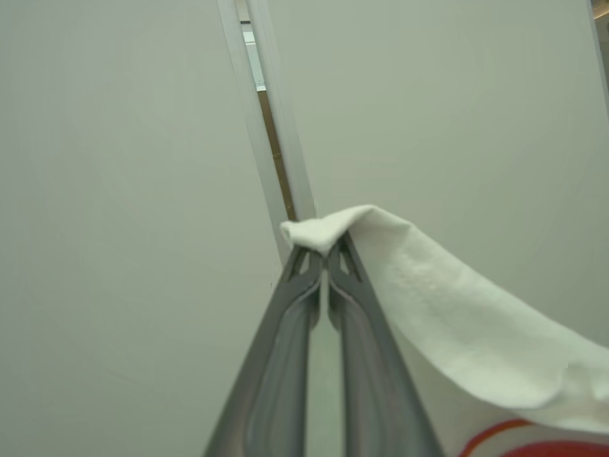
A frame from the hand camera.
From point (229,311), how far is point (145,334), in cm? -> 12.3 centimeters
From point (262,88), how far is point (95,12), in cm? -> 25.2 centimeters
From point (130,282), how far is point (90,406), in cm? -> 19.0 centimeters
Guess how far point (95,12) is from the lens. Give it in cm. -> 43.1 centimeters
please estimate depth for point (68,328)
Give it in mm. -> 455 millimeters
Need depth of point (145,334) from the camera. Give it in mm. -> 487 millimeters
